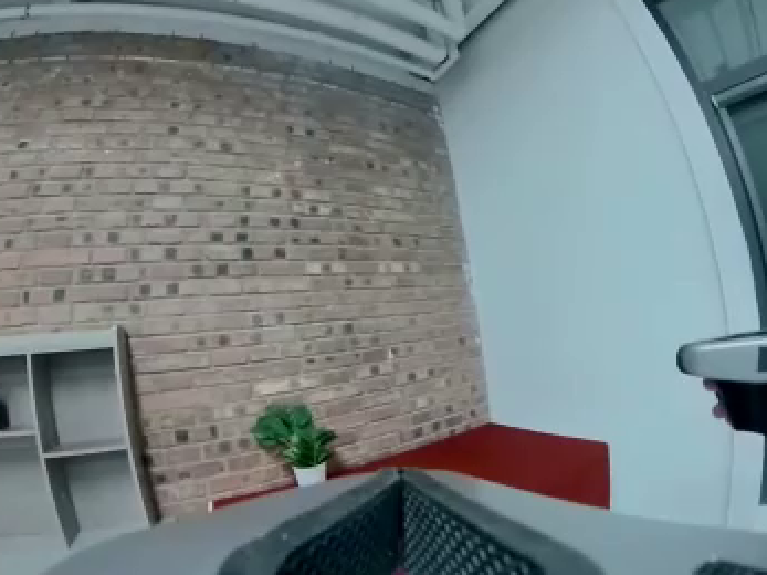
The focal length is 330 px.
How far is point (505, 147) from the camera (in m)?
1.430
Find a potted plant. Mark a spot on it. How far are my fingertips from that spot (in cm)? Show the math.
Where the fingertips would meet: pixel (411, 458), depth ≈ 11.0 cm
Potted plant: pixel (286, 430), depth ≈ 99.6 cm
Forward = object depth − fingertip depth = 99.6 − 11.0 = 88.6 cm
Right of the fingertips ≈ -33.2 cm
Down from the fingertips ≈ 34.3 cm
Total distance = √(forward² + right² + down²) = √(88.6² + (-33.2)² + 34.3²) = 100.6 cm
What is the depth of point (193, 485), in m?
0.909
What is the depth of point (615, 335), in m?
1.041
